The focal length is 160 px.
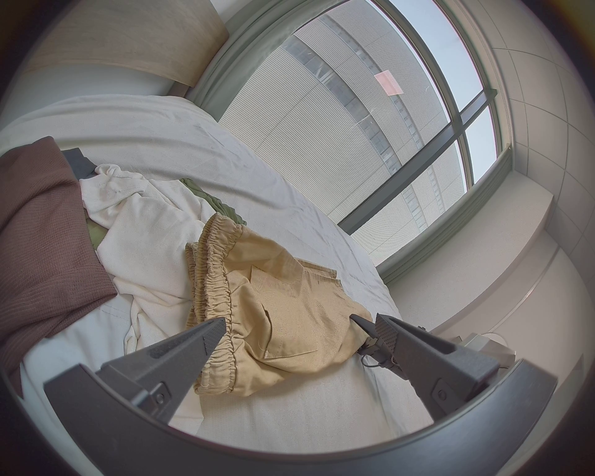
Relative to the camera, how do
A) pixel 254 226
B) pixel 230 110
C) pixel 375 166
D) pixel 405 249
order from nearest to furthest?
1. pixel 254 226
2. pixel 230 110
3. pixel 375 166
4. pixel 405 249

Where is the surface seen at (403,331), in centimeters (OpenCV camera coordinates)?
(5.1, 4.5, 6.2)

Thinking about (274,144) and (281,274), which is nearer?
(281,274)

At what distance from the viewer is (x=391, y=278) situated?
5.932ft

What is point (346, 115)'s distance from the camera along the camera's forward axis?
0.965 metres

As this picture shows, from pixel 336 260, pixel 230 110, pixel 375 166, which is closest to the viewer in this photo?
pixel 336 260

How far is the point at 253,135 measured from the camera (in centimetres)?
94.4

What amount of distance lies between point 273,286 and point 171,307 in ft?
0.459

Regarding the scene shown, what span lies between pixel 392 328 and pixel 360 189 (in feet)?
4.776

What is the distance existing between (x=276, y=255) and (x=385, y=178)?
1.486 metres

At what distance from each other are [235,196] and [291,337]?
0.360 metres

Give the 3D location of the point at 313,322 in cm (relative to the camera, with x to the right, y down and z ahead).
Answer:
(2.8, 14.8, 26.4)

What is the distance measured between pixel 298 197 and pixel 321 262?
0.499 m

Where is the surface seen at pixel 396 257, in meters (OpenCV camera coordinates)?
(1.130, 0.213, 1.647)

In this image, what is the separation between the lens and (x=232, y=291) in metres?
0.142

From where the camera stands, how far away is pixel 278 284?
0.815 feet

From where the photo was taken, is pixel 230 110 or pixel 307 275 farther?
pixel 230 110

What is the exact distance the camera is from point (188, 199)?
9.28 inches

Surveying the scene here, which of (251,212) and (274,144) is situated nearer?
(251,212)

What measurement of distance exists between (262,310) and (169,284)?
0.317ft

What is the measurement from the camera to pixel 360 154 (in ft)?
3.782

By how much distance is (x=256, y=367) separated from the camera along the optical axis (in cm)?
12.4

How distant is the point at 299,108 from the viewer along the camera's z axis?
2.969 ft
